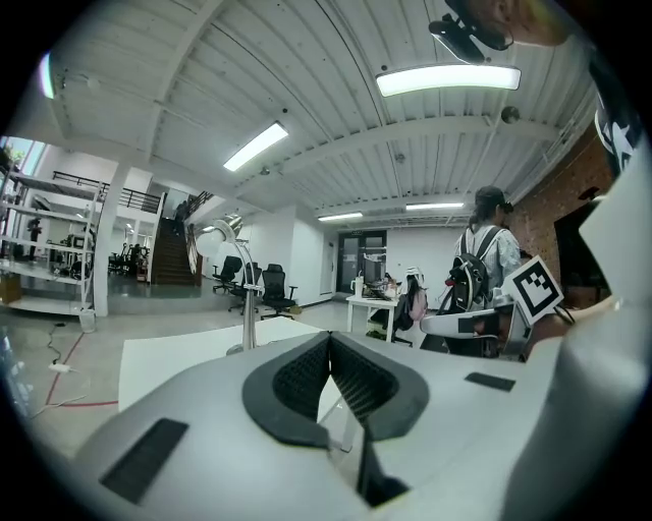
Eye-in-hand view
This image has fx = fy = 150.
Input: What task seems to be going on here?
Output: No clear task can be made out, as the gripper's jaws are empty and people are just standing nearby in an open workspace.
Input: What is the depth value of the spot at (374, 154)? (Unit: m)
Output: 2.09 m.
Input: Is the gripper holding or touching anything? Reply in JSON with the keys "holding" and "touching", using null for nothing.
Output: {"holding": null, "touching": null}
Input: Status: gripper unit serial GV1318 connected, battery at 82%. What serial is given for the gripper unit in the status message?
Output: The gripper unit's serial is GV1318.
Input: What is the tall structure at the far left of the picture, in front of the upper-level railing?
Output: It is a white shelving rack with several open shelves.
